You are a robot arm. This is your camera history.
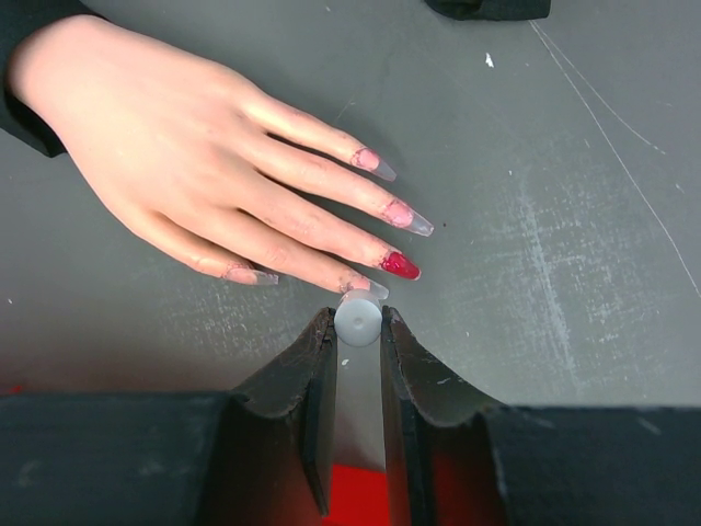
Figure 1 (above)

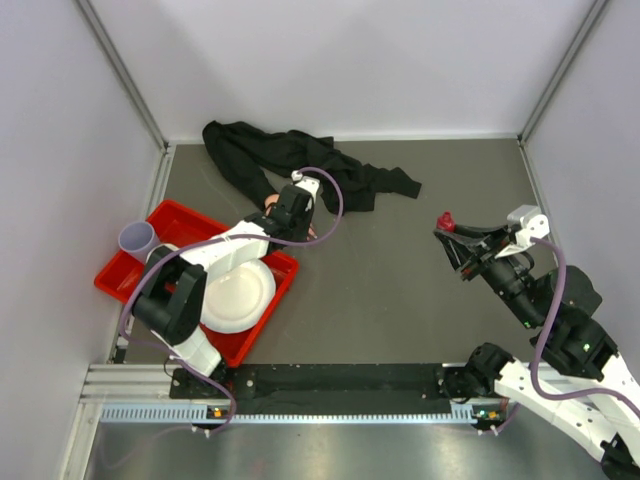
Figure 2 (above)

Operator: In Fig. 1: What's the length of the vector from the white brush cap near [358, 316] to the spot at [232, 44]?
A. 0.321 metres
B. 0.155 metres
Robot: B. 0.155 metres
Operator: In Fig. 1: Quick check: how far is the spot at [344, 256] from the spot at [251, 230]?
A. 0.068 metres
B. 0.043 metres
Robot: B. 0.043 metres
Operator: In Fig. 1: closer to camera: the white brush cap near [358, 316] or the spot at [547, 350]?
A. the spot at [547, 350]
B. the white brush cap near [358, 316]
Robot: B. the white brush cap near [358, 316]
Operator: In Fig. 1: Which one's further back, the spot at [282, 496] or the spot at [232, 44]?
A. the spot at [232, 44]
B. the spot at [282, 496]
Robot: A. the spot at [232, 44]
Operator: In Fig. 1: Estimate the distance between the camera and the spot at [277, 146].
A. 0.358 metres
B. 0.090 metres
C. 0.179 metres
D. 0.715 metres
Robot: C. 0.179 metres
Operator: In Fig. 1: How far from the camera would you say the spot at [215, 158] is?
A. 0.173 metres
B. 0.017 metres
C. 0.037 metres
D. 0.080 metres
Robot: A. 0.173 metres
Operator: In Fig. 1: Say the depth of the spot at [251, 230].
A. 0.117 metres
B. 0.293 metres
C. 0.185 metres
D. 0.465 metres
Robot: C. 0.185 metres
